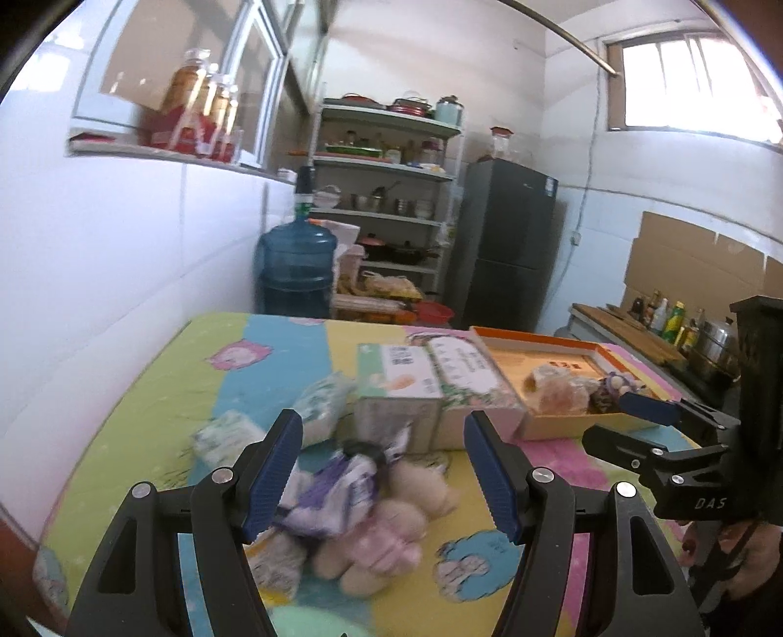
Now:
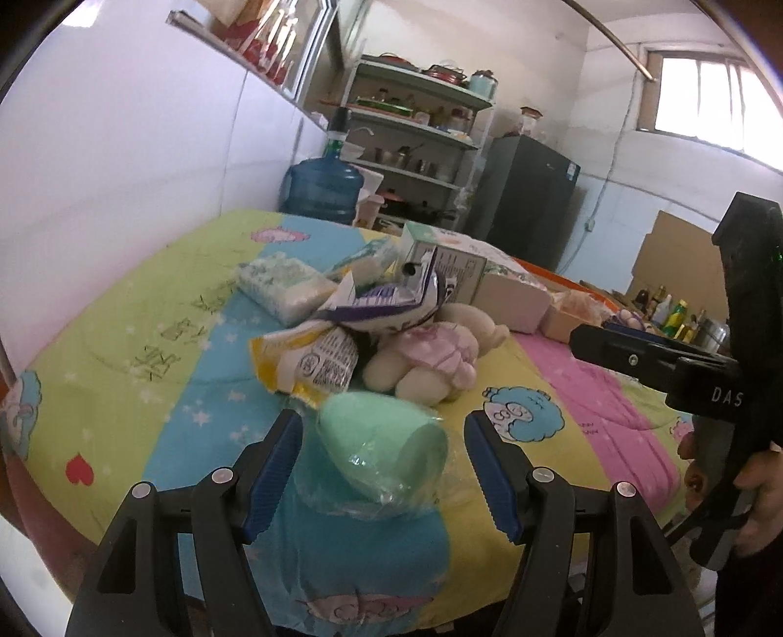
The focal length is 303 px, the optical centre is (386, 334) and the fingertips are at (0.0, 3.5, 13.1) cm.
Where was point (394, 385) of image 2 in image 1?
[339, 577]
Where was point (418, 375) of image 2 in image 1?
[357, 572]
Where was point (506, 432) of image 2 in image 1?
[456, 593]
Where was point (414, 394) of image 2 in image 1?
[354, 588]
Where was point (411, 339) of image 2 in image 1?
[352, 532]
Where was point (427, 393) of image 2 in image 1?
[366, 588]
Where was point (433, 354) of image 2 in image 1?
[371, 553]
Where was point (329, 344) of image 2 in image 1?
[275, 554]
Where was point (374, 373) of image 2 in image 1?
[321, 563]
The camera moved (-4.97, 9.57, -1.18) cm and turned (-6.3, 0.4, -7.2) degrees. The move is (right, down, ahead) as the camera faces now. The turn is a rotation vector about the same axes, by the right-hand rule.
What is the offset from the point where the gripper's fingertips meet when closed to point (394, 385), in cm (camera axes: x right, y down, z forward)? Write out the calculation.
Match in image 1: (339, 577)
Lens distortion: too large to triangulate
Estimated depth ≈ 16.3 cm
Right of the camera = (x - centre x) × depth / focal length = (394 - 386) × 16.3 / 303 = 0.4 cm
Down from the camera = (y - centre y) × depth / focal length = (385 - 334) × 16.3 / 303 = 2.7 cm
Offset = (right, down, depth) - fingertips = (0.4, 2.7, 16.3) - (0.0, 3.5, 13.1) = (0.4, -0.8, 3.2) cm
Between the fingers? no
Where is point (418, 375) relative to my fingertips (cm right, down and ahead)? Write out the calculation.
Match in image 1: (357, 572)
Lens distortion: too large to triangulate
Estimated depth ≈ 15.5 cm
Right of the camera = (x - centre x) × depth / focal length = (418 - 386) × 15.5 / 303 = 1.6 cm
Down from the camera = (y - centre y) × depth / focal length = (375 - 334) × 15.5 / 303 = 2.1 cm
Offset = (right, down, depth) - fingertips = (1.6, 2.1, 15.5) - (0.0, 3.5, 13.1) = (1.6, -1.4, 2.4) cm
Between the fingers? no
